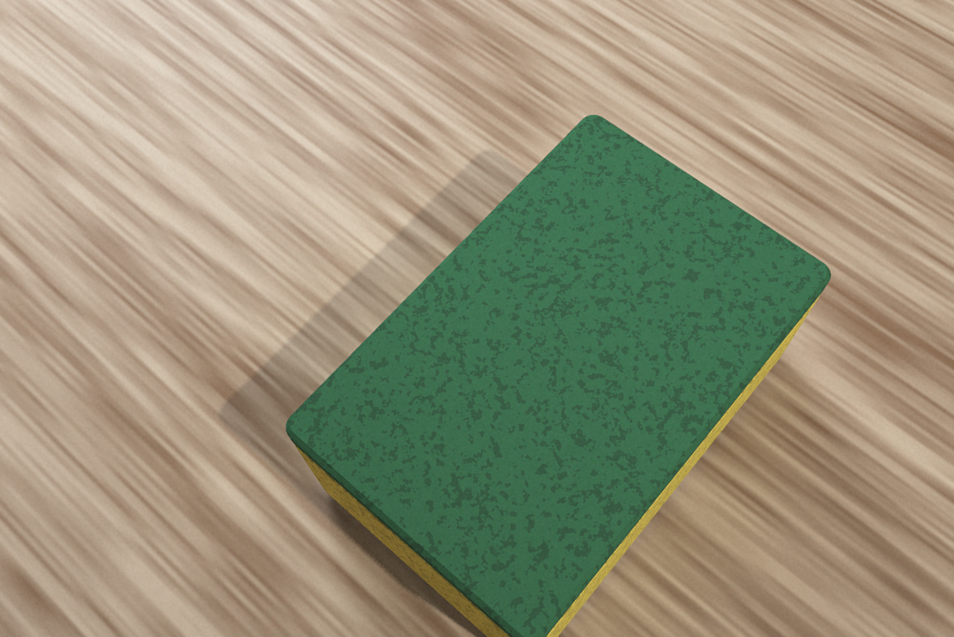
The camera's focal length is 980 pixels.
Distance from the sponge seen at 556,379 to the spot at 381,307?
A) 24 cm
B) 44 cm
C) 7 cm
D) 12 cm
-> C) 7 cm
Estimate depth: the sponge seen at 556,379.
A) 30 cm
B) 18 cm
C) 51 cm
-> B) 18 cm
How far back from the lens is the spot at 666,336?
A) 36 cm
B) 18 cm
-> B) 18 cm
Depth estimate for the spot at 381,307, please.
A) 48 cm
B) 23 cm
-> B) 23 cm
